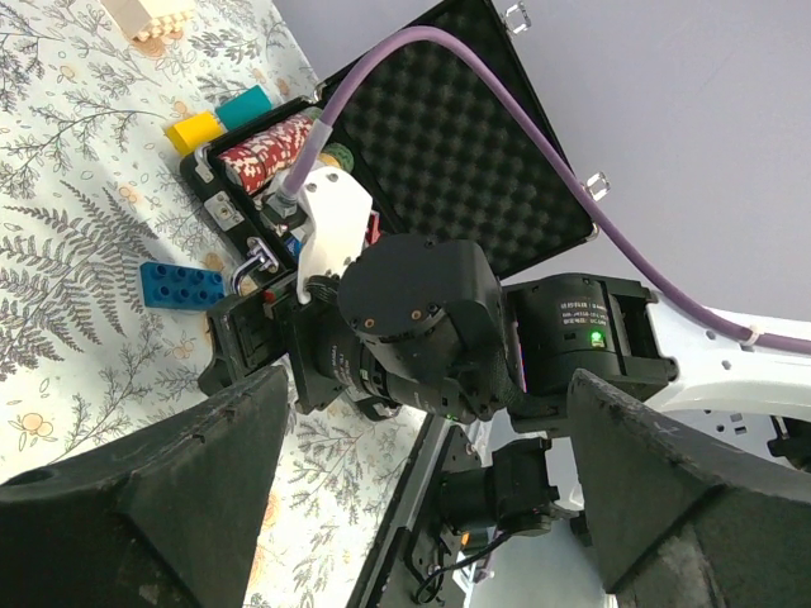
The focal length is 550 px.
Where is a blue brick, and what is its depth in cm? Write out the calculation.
Position in the image: (180, 288)
Opposite edges: (142, 284), (223, 291)
Span in the image = √((223 - 142)² + (291 - 284)²) = 81 px
Physical span ≈ 6.0 cm
Depth = focal length × physical span / span in the image = 550 × 6.0 / 81 = 40.7 cm
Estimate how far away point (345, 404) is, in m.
0.53
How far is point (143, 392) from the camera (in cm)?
36.1
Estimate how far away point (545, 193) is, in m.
0.63
